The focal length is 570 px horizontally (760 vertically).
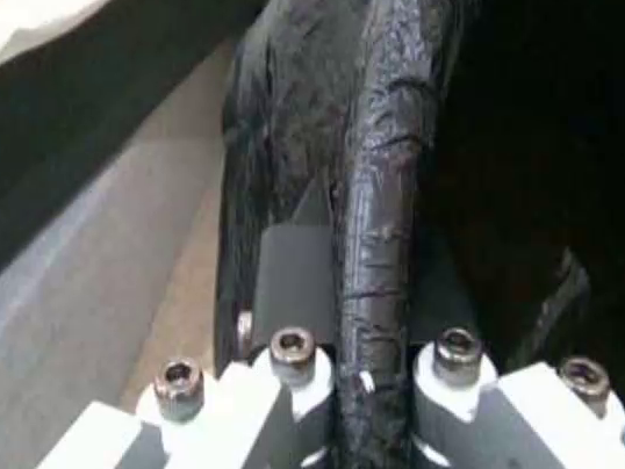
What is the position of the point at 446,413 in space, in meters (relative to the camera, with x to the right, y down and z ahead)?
(0.020, 0.021, 0.089)

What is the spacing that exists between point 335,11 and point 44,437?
0.424m

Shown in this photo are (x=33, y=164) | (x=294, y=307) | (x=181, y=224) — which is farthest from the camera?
(x=181, y=224)

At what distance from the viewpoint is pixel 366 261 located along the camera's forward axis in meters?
0.095

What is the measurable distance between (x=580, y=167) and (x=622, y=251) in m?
0.030

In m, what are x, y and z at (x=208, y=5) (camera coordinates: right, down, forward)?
(-0.111, -0.184, 0.598)

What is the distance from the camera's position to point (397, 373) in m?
0.093

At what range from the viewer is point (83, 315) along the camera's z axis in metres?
0.494

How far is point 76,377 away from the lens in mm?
490

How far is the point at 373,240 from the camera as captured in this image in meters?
0.096

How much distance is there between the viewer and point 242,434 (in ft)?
0.257

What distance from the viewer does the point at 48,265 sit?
0.439 meters

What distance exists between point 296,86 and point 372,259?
5.9cm

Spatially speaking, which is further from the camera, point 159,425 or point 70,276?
point 70,276

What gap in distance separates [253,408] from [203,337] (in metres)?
0.556

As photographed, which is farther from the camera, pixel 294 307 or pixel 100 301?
pixel 100 301

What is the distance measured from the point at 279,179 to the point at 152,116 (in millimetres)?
465

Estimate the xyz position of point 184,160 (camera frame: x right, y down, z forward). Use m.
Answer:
(-0.157, -0.068, 0.687)

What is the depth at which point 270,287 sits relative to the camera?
0.359 feet

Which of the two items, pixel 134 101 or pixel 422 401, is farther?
pixel 134 101

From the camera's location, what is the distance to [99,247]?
510mm

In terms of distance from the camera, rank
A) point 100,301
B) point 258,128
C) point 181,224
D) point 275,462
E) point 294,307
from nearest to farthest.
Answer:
point 275,462, point 294,307, point 258,128, point 100,301, point 181,224
